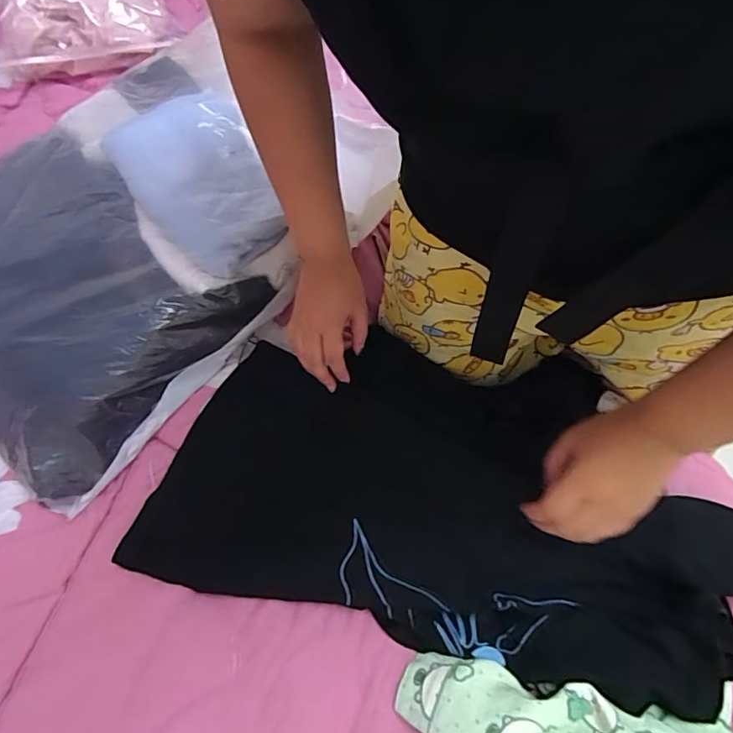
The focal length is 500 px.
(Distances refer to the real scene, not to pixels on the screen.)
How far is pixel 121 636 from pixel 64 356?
274 millimetres

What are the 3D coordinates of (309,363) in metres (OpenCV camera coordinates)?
(-0.061, -0.004, 0.519)

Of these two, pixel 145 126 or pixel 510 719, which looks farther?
pixel 145 126

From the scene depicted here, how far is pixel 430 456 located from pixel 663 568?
23.1 cm

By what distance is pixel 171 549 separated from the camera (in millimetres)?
494

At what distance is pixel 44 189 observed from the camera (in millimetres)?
556

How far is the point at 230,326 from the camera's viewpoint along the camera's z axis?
560 mm

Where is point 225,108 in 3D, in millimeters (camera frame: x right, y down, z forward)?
(-167, -305, 567)

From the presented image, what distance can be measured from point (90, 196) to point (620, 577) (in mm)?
663

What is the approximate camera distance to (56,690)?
1.486ft

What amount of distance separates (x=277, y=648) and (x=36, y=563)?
0.255m

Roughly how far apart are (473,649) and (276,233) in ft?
1.517

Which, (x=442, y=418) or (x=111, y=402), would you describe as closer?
(x=111, y=402)

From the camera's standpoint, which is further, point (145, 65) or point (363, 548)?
point (145, 65)

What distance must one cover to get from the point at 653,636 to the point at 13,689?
0.567m

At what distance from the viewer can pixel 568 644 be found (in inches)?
18.23

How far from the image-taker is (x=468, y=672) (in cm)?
44.6

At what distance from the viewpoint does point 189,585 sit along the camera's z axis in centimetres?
48.3

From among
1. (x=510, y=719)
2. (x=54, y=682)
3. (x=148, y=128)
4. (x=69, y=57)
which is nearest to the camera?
(x=510, y=719)

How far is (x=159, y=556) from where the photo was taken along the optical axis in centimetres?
49.2

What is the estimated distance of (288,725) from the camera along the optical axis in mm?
447

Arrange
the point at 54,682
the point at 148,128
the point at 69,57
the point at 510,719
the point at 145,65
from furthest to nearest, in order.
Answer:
the point at 69,57, the point at 145,65, the point at 148,128, the point at 54,682, the point at 510,719

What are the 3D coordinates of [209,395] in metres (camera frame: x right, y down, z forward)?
(-0.187, 0.033, 0.586)
